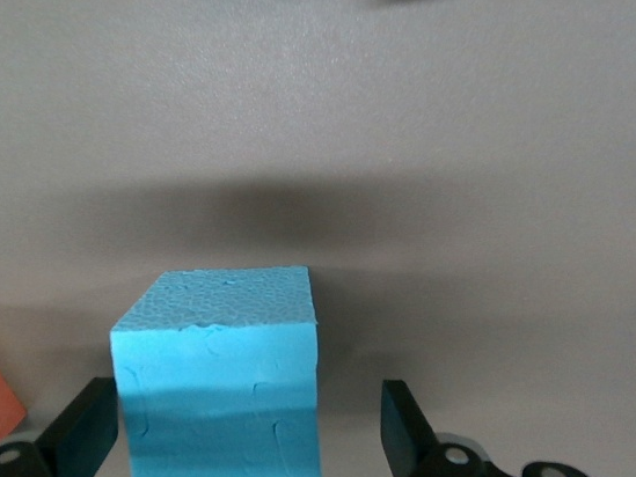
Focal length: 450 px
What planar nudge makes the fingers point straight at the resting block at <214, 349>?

0.3in left, then 1.1in up.

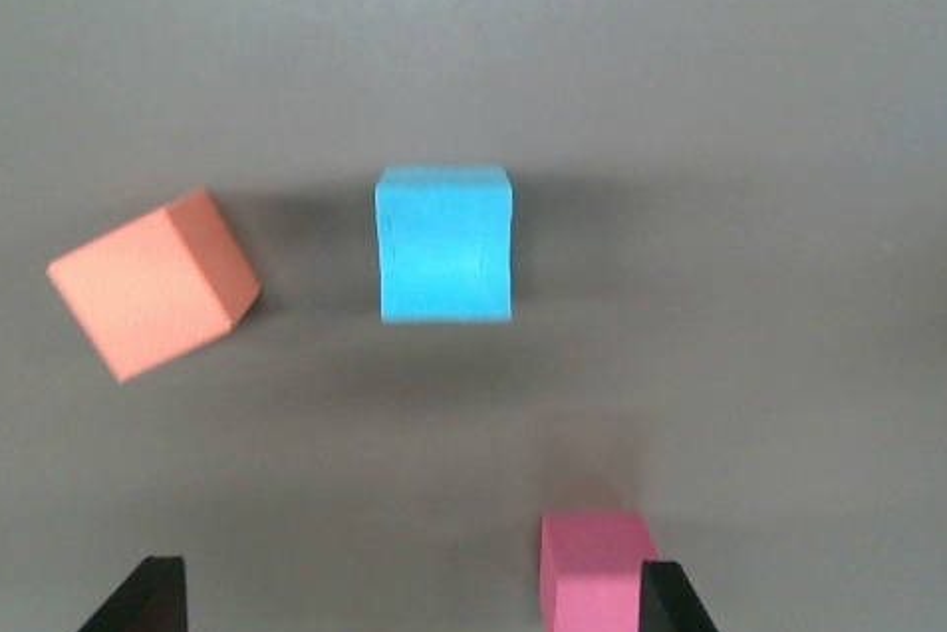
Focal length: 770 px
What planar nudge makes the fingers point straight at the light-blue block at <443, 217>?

0.0in right, then 3.0in up.

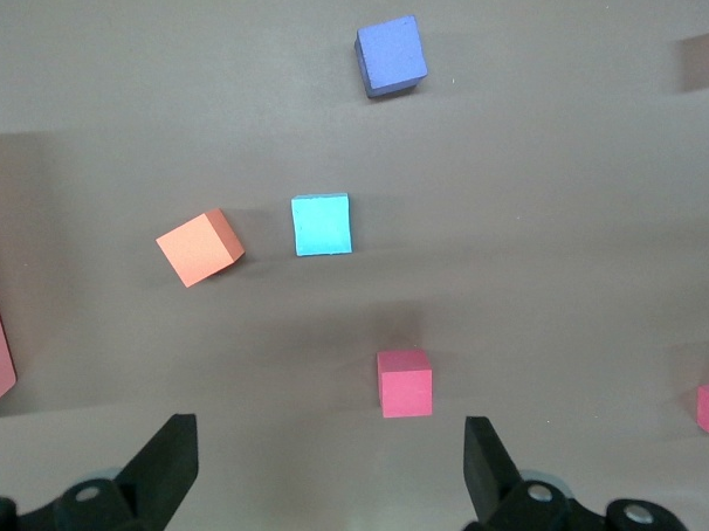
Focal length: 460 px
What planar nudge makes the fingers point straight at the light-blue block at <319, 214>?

1.3in left, then 3.0in up.

